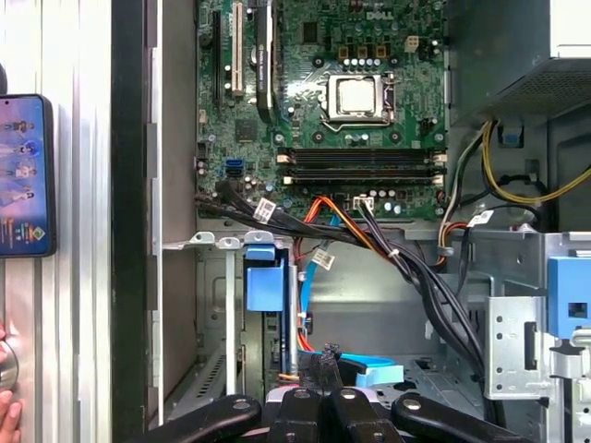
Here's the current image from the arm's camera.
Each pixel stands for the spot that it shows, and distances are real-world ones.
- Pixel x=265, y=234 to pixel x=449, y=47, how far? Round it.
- 12 inches
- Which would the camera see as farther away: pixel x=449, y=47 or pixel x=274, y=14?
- pixel x=449, y=47
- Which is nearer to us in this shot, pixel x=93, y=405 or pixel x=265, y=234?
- pixel x=265, y=234
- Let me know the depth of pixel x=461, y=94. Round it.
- 14 inches
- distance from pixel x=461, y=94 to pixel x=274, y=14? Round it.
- 7 inches
